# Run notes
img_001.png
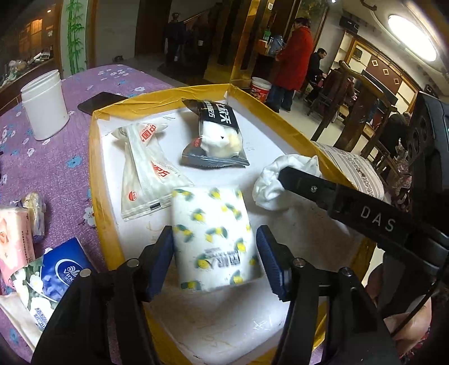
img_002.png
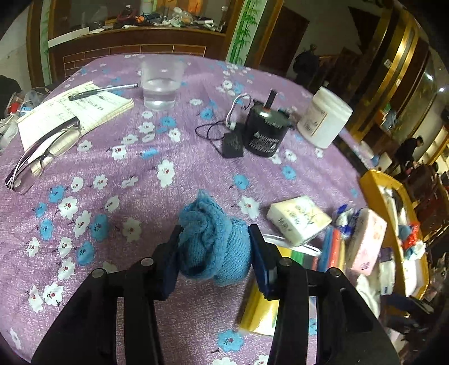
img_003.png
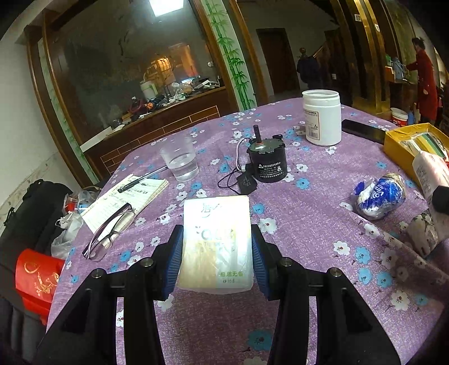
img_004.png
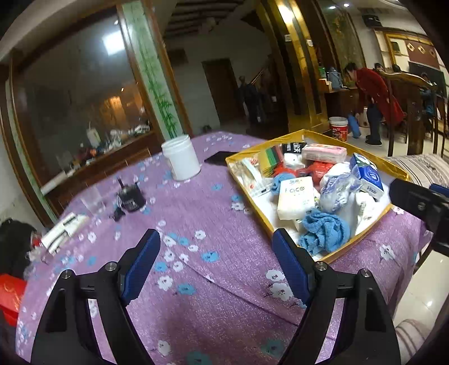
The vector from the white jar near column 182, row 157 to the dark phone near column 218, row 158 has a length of 0.122 m.
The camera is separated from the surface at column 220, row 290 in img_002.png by 0.124 m.
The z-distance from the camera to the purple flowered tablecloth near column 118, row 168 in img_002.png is 0.167 m.
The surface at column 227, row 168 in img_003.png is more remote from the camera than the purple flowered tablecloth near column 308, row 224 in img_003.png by 0.155 m.
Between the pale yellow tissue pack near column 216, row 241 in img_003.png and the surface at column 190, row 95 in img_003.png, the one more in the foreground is the pale yellow tissue pack near column 216, row 241 in img_003.png.
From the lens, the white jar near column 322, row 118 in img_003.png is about 0.269 m away.
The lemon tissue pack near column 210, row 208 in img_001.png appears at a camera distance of 0.113 m.
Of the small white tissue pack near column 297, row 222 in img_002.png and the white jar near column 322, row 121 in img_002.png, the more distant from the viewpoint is the white jar.
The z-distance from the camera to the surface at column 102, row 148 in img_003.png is 1.113 m.
